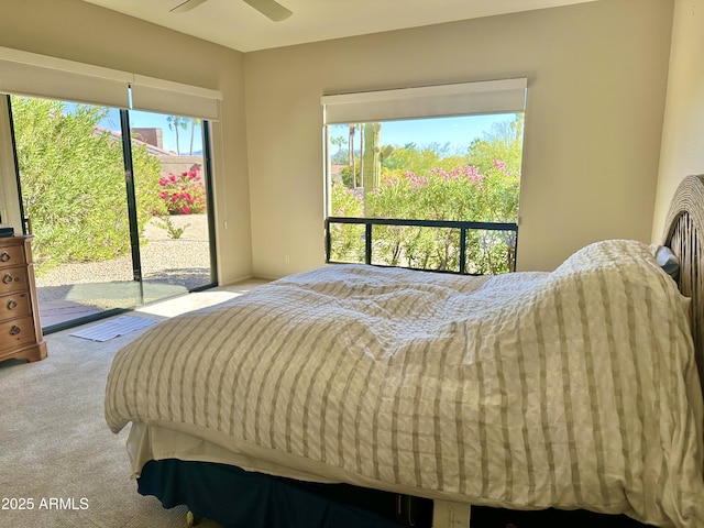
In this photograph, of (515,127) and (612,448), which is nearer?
(612,448)

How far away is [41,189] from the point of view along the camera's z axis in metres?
3.59

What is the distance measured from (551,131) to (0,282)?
4.46 m

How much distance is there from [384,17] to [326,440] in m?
3.87

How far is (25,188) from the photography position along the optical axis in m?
3.49

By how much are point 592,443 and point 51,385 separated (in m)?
3.07

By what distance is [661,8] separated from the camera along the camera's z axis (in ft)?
11.4

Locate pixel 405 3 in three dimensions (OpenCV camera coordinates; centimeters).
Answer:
(45, -217, 368)

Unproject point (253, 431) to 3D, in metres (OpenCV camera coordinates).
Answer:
(-0.31, 0.52, 1.37)

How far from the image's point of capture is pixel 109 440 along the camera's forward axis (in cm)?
224

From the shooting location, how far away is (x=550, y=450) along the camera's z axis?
3.60 feet

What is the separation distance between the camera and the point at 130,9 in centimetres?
379

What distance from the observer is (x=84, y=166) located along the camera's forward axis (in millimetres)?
3838

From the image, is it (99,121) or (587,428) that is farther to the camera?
(99,121)

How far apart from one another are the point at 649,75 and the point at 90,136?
4.73m

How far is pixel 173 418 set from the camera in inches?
59.5

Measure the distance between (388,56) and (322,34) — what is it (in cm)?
72

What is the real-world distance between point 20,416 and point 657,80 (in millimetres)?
5033

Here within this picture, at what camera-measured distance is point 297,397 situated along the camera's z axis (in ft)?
4.34

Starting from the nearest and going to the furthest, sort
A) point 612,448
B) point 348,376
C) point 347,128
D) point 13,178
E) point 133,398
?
point 612,448, point 348,376, point 133,398, point 13,178, point 347,128

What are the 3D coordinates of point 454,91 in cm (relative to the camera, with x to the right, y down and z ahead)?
(97, -162, 415)

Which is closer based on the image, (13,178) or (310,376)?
(310,376)

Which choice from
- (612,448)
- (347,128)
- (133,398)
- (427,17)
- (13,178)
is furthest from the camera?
(347,128)
